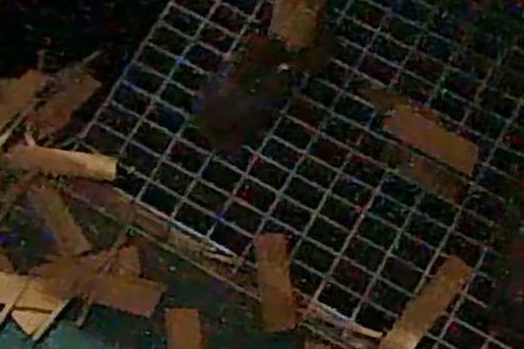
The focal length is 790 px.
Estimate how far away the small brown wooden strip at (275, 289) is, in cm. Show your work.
Edges: (268, 232), (281, 332)
True span ≈ 13.8 cm
Apparent span = √((281 - 268)² + (332 - 232)²) = 101 px
Distance = focal length · true span / apparent span = 790 · 13.8 / 101 = 107.9 cm
